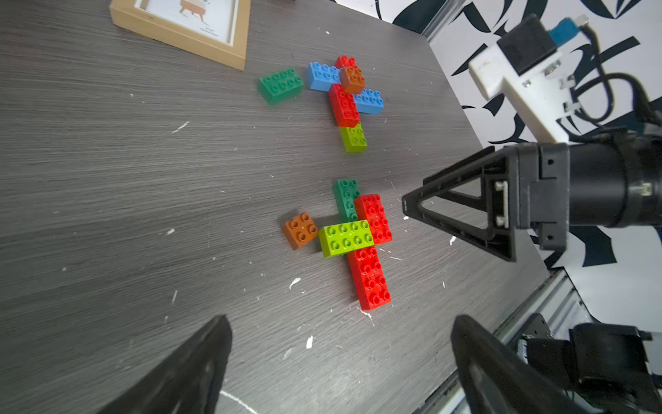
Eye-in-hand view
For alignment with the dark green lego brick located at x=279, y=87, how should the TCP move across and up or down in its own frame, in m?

To line the gripper up with the dark green lego brick located at x=279, y=87 in its own frame, it should move 0.084 m to the left and 0.072 m up.

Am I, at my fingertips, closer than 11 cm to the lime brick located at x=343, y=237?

No

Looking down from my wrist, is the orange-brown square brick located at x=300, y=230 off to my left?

Yes

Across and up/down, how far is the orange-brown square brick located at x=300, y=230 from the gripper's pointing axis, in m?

It's 0.043 m to the left and 0.066 m down.

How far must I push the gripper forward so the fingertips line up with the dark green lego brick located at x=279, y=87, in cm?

Roughly 30.9 cm.

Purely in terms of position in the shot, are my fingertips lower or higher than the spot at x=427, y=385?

In the shot, the fingertips appear higher than the spot at x=427, y=385.

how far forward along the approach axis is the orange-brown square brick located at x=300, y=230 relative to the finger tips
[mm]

Looks like 165 mm.

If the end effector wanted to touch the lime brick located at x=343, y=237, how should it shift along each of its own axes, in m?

The TCP reaches the lime brick located at x=343, y=237 after a tool-frame translation of 0.008 m to the right, 0.075 m down and 0.163 m forward.

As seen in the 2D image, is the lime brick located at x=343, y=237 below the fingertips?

No.

